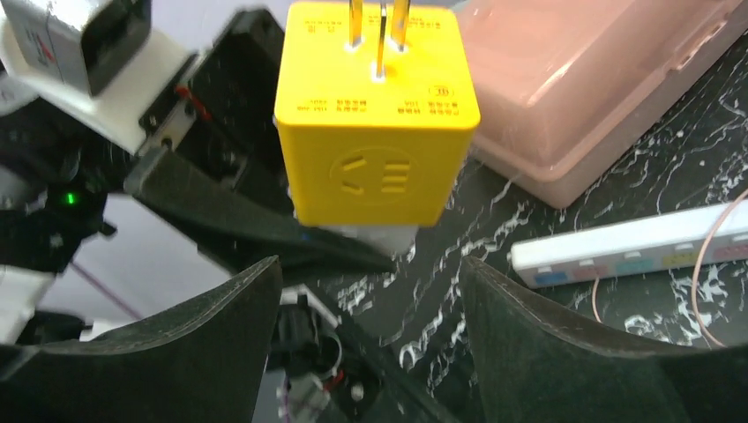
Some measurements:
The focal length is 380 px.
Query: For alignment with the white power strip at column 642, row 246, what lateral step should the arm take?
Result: 26.1 centimetres right
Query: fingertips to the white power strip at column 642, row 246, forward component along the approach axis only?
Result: 12.6 centimetres
